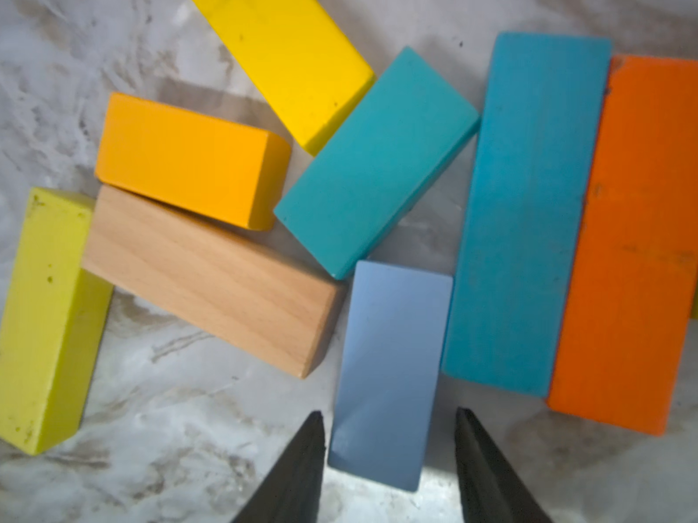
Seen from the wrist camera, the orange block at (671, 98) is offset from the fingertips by 0.07 meters to the right.
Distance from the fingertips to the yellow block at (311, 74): 0.10 meters.
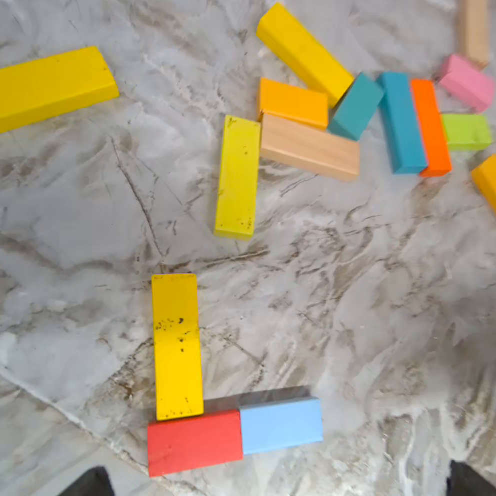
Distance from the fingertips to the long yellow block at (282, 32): 0.32 meters.
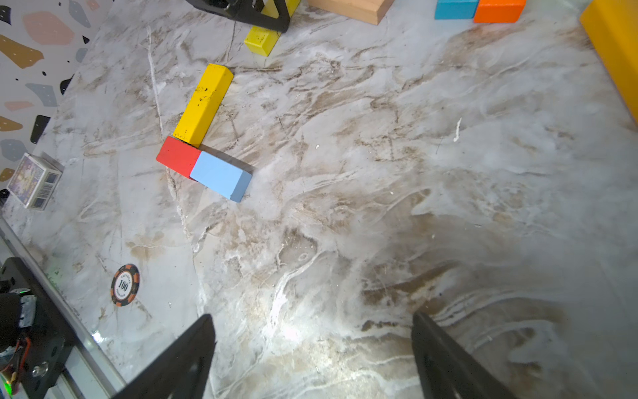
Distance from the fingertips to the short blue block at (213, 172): 0.17 meters.
